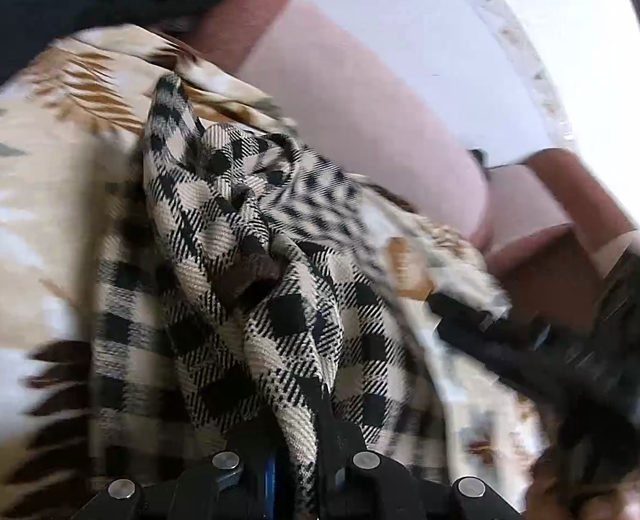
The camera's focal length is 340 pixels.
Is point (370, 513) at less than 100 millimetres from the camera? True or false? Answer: True
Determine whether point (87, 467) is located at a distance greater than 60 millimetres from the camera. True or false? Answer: True
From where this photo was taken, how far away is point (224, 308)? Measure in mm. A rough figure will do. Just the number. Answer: 117
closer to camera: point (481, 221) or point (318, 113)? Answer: point (318, 113)
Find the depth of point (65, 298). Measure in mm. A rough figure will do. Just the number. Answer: 134
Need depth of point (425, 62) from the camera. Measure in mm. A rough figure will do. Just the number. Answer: 741
